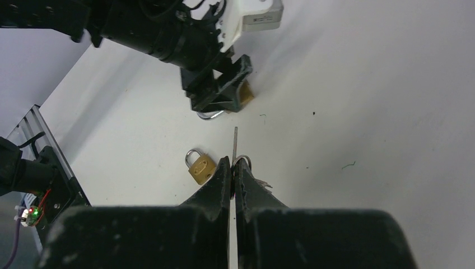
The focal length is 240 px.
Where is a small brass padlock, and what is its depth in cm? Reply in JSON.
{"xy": [201, 169], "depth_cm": 35.7}
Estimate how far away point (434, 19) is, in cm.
30.7
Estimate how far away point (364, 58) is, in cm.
32.6
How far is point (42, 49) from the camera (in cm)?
64.6
